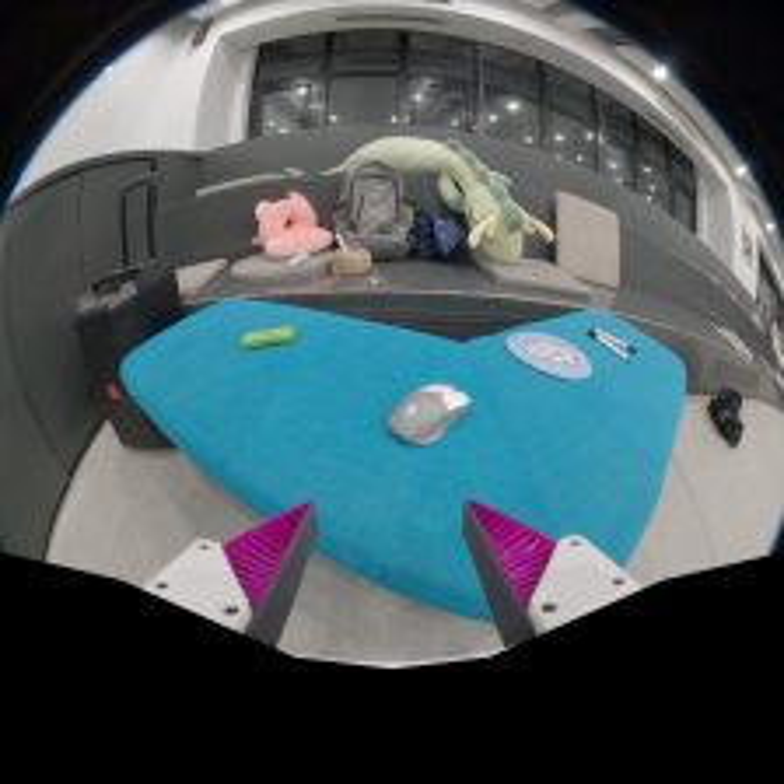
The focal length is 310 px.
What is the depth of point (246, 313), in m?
0.727
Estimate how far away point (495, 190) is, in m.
0.968
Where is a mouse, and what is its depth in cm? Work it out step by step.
Pixel: (425, 414)
Edge pixels: (410, 397), (447, 429)
Size in the image = √((447 − 410)² + (429 − 397)²) = 49 px
True size ≈ 6.3 cm
Depth = focal length × true size ÷ size in the image = 310 × 6.3 ÷ 49 = 39.9 cm
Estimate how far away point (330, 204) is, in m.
1.189
